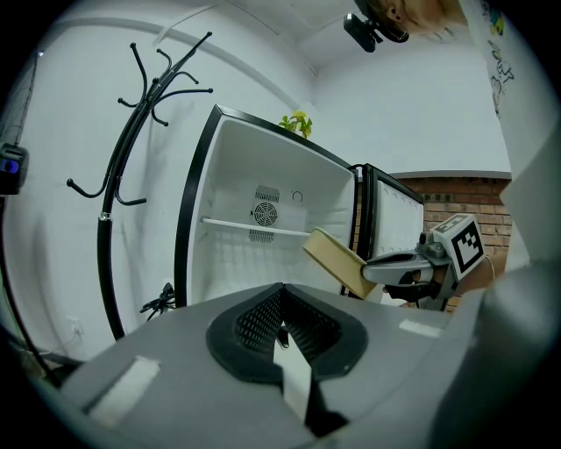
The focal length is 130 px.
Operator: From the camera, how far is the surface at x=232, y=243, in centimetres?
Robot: 41.2 centimetres
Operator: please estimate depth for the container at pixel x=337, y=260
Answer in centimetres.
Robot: 20.7 centimetres
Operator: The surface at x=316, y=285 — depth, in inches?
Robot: 17.1 inches
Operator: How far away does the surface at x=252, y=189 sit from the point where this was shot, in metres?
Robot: 0.436 metres
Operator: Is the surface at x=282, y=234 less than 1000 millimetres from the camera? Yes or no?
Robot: Yes
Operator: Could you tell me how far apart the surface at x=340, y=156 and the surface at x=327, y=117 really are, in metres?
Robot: 0.479 metres
